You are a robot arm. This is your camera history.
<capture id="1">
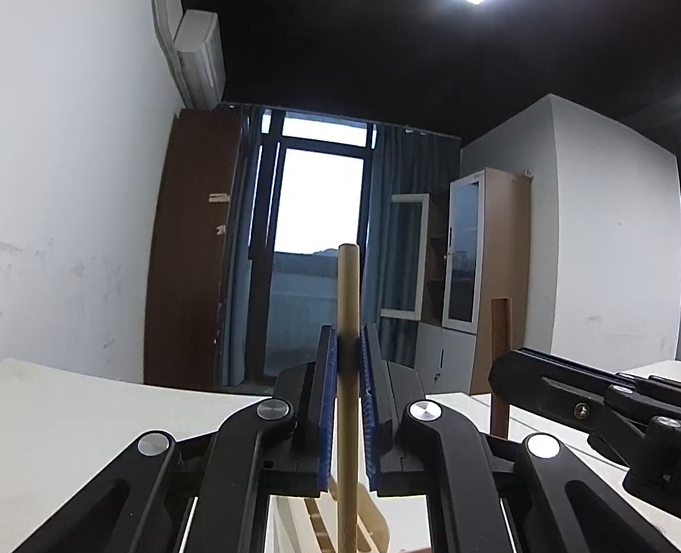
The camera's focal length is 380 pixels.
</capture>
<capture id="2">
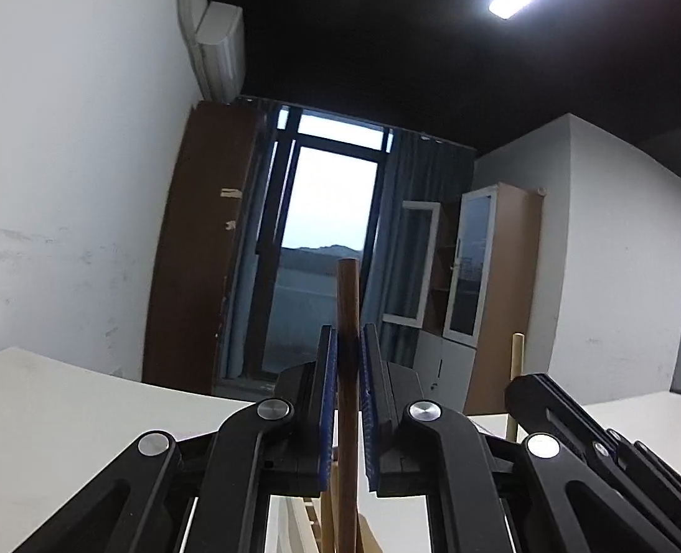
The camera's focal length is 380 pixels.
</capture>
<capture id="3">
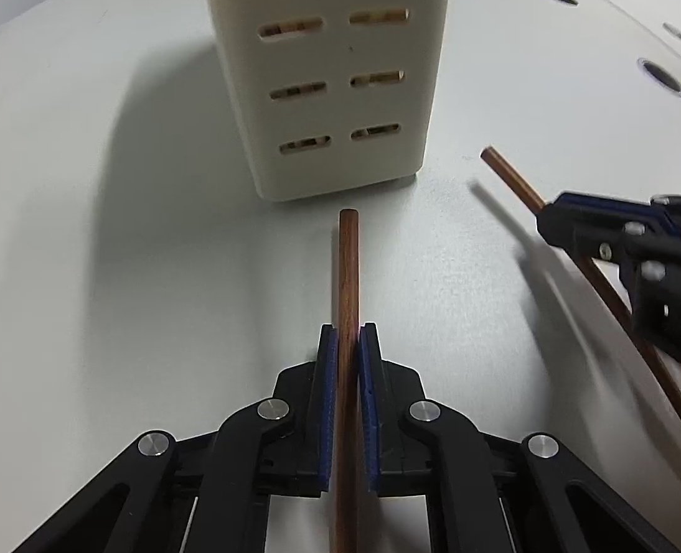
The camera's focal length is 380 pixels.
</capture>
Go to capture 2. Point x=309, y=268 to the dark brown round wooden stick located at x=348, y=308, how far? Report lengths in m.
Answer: 2.97
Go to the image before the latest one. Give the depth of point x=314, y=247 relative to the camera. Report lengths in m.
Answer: 3.07
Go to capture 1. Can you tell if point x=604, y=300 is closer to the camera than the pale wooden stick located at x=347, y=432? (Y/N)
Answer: N
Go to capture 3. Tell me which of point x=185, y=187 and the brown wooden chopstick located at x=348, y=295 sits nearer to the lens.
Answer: brown wooden chopstick located at x=348, y=295
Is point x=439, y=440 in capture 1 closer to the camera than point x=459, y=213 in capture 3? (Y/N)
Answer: Y
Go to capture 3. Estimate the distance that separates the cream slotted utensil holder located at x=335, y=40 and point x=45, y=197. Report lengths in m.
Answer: 0.19
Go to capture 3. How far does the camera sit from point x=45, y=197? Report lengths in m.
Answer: 0.17
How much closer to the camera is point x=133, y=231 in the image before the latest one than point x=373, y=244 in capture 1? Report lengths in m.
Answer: 1.44
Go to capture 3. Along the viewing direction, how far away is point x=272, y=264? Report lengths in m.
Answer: 0.15
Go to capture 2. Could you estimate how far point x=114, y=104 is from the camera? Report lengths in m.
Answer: 1.06
